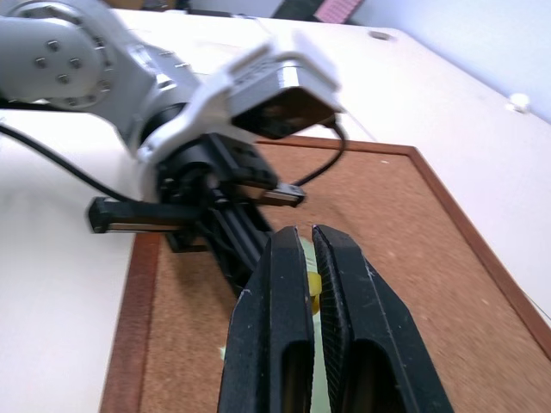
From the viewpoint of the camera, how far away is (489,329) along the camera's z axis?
232 mm

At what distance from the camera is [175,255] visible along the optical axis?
0.223m

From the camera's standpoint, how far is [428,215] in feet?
1.013

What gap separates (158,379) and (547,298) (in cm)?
30.4

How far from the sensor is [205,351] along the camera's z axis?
7.21 inches

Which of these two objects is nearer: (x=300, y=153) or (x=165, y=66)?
(x=165, y=66)

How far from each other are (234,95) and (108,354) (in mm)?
149

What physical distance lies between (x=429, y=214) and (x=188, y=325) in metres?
0.233

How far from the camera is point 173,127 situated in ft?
0.542

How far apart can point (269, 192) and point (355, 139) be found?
255mm

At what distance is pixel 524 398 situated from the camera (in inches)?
7.90

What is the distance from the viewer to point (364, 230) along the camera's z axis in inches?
10.93

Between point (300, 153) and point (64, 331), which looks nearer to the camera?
point (64, 331)

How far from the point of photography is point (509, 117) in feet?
1.852

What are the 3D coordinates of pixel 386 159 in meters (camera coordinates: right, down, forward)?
(0.125, -0.051, 0.365)

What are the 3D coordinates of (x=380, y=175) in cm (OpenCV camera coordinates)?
(11.1, -3.2, 34.2)

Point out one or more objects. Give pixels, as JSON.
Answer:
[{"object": "small yellow-headed pushpin", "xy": [315, 283]}]

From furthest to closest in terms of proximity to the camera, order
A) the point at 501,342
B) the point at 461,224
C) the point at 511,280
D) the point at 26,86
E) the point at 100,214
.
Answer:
the point at 461,224 → the point at 511,280 → the point at 501,342 → the point at 26,86 → the point at 100,214
